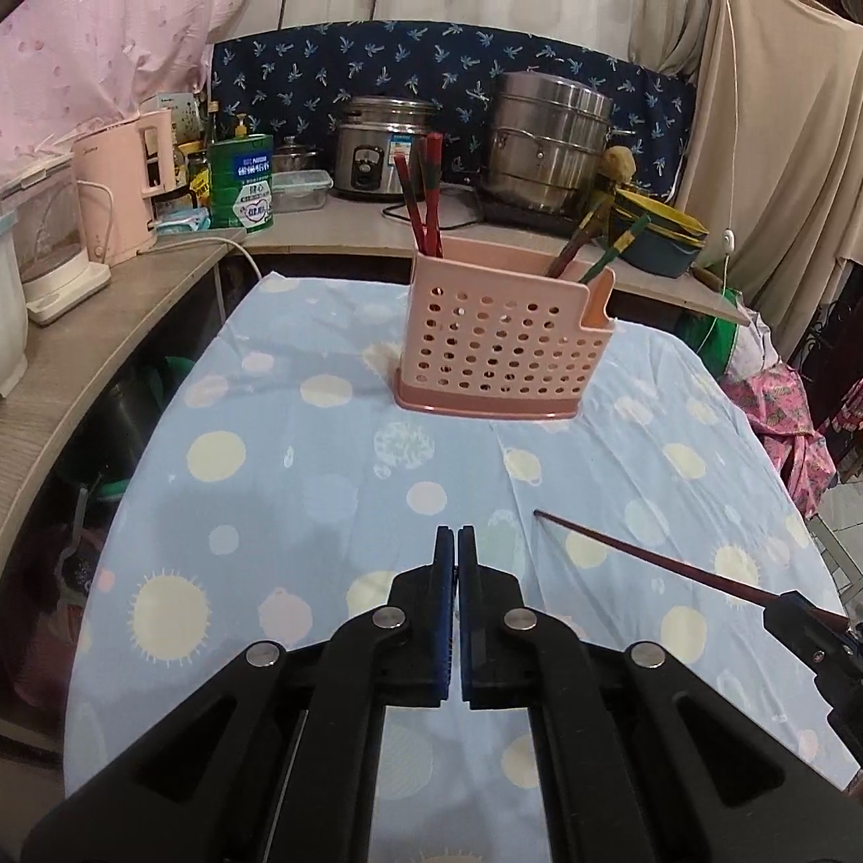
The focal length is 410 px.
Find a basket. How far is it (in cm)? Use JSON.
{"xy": [500, 340], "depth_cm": 32.6}
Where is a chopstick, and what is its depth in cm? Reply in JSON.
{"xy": [401, 160], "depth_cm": 21.4}
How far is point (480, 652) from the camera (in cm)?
7.4
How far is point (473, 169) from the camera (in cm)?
105.5
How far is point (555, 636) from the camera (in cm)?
7.2
